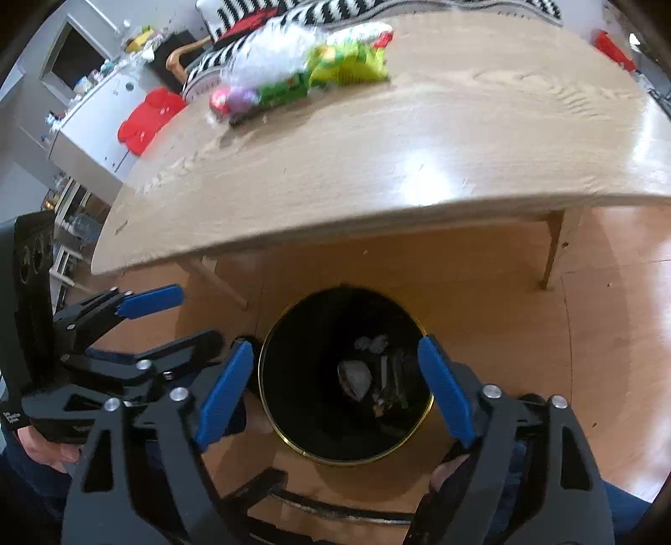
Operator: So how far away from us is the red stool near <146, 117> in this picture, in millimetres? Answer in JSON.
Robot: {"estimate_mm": 742}
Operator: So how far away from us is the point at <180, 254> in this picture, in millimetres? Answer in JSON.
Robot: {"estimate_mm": 221}
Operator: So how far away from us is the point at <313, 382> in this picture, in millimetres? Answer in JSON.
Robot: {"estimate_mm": 463}
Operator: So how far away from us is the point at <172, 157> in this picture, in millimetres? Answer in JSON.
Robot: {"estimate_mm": 355}
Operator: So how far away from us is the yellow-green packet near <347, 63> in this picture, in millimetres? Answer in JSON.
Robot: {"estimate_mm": 195}
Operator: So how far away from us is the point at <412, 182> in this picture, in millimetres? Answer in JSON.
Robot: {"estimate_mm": 148}
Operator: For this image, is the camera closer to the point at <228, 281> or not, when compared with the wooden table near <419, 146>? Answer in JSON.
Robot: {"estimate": false}
